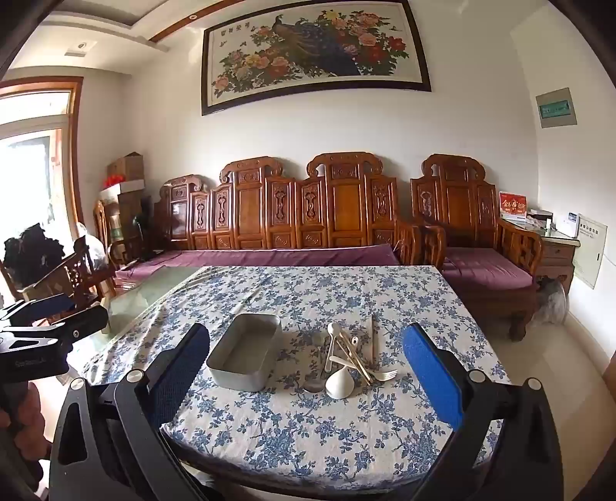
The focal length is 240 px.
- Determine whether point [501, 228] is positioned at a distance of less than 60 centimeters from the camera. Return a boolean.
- false
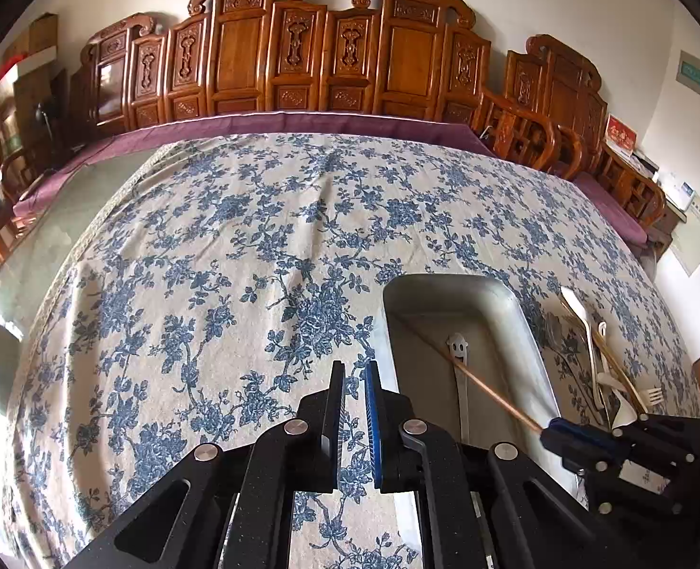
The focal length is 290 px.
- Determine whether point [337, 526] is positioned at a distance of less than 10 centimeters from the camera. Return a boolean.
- false
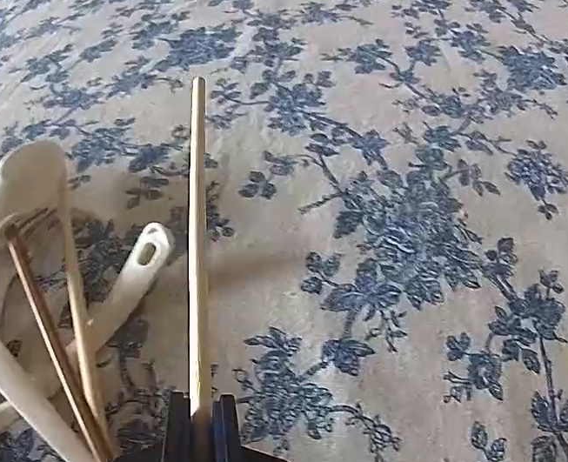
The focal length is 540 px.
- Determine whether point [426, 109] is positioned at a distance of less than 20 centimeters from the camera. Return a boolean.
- false
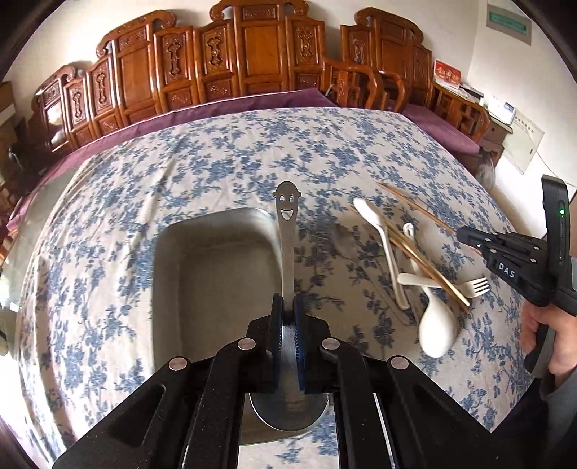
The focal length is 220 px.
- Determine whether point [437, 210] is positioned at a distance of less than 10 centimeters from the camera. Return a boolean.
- false
